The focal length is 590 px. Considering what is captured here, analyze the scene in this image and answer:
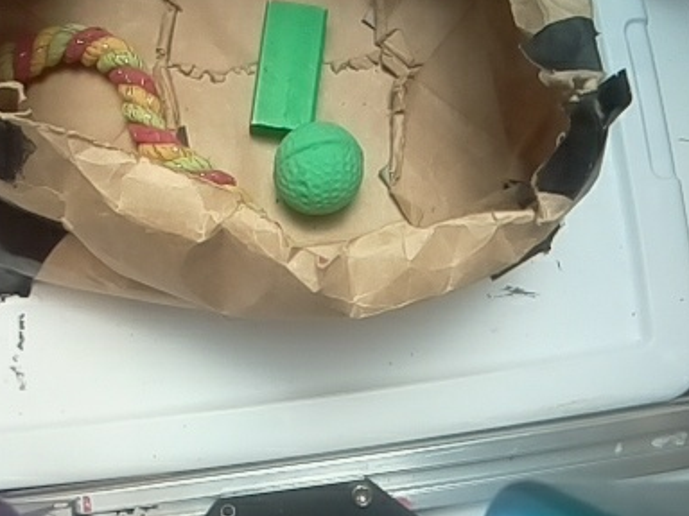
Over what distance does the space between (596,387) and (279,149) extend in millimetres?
192

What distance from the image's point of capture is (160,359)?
27.3 cm

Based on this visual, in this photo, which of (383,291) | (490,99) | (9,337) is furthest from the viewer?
(490,99)

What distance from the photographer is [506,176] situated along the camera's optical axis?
307 millimetres

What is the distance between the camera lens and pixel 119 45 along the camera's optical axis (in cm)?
27.1

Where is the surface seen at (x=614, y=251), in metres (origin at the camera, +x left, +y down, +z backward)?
(-0.134, -0.003, -0.315)

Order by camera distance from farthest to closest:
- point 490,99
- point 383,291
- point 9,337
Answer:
point 490,99
point 9,337
point 383,291

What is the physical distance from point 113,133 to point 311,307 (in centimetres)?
15.2

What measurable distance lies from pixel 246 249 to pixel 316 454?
0.14 metres

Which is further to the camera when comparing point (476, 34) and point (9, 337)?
point (476, 34)

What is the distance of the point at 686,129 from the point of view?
1.086 ft

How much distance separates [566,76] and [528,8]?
2.7cm

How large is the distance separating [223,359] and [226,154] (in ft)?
0.33

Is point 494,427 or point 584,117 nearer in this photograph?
point 584,117

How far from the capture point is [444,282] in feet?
0.66

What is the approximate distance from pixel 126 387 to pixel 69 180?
0.434 feet

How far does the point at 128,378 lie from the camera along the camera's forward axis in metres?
0.27

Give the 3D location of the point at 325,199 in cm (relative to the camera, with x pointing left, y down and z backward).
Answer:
(0.8, -2.6, -26.7)

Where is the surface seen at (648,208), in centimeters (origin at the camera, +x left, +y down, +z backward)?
(-15.2, -2.5, -32.0)

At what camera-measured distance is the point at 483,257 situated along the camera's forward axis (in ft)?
0.67

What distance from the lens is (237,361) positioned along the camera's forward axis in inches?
10.97

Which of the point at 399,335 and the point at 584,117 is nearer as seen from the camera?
the point at 584,117

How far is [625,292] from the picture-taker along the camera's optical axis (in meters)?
0.31
